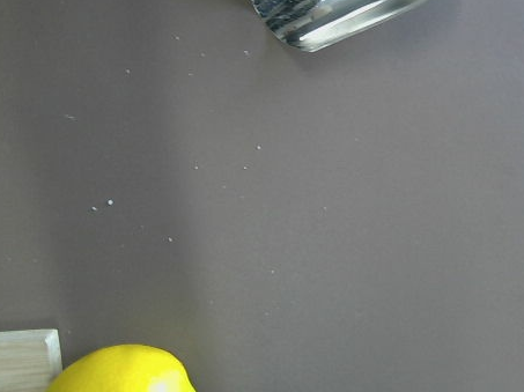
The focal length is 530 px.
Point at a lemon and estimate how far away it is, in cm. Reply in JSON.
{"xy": [119, 376], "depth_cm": 32.4}
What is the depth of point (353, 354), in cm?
38.0
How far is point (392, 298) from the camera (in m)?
0.378
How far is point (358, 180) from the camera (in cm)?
36.4
